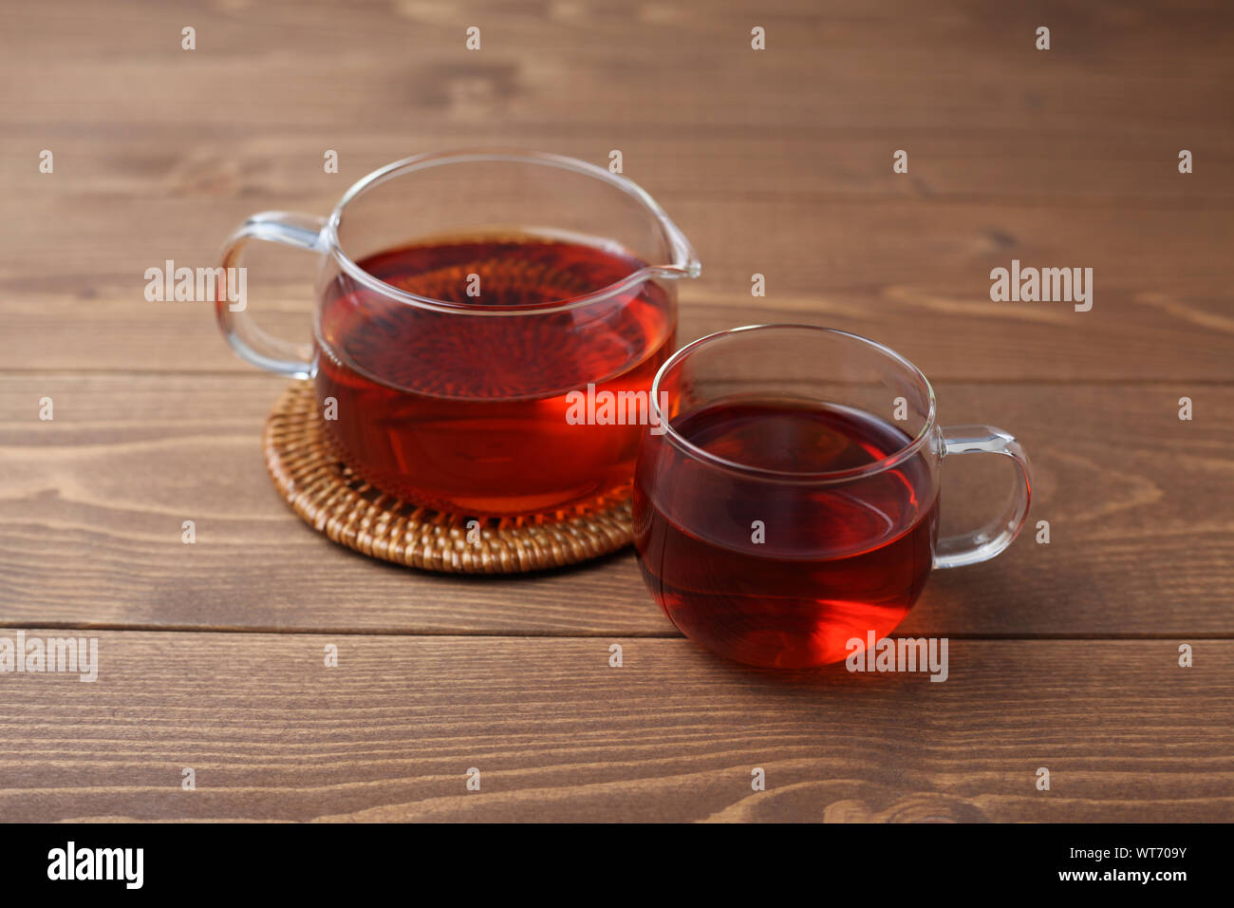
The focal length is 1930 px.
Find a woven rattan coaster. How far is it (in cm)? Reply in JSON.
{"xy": [423, 525], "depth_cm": 58.8}
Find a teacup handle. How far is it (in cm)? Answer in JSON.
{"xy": [238, 312], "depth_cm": 61.2}
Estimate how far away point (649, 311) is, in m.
0.59
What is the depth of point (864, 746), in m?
0.53
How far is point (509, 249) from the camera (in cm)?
63.4
